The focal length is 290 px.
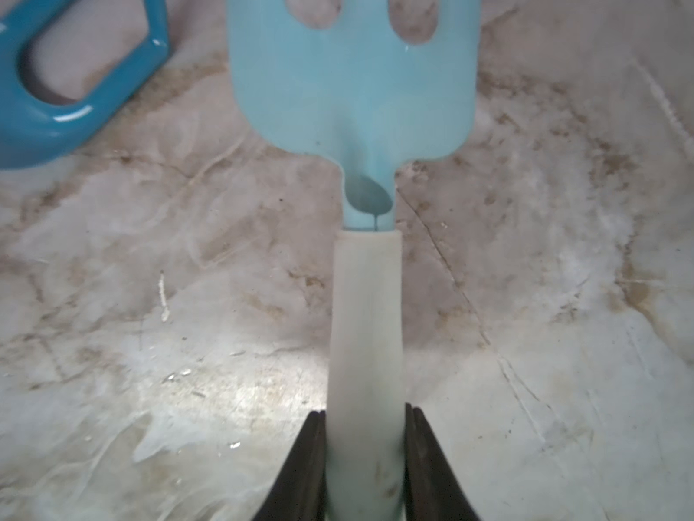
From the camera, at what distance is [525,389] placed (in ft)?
0.46

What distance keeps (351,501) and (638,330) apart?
0.17 m

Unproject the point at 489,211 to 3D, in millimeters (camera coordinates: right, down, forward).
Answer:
(64, -20, 126)

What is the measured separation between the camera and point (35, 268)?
0.12 m

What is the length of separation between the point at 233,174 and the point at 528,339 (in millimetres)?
150

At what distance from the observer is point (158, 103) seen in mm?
114

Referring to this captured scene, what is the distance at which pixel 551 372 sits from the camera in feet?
0.45

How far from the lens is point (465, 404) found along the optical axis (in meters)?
0.14

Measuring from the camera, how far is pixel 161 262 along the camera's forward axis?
0.402ft

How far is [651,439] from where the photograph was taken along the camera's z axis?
14.6 cm

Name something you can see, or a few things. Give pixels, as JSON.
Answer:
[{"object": "light-blue rake", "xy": [356, 89]}]

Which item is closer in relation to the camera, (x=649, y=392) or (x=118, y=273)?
(x=118, y=273)

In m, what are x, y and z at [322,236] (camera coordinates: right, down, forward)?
(-0.010, -0.009, 0.124)

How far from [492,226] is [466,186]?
2.1 cm

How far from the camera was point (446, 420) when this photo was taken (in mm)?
138

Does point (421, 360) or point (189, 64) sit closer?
point (189, 64)
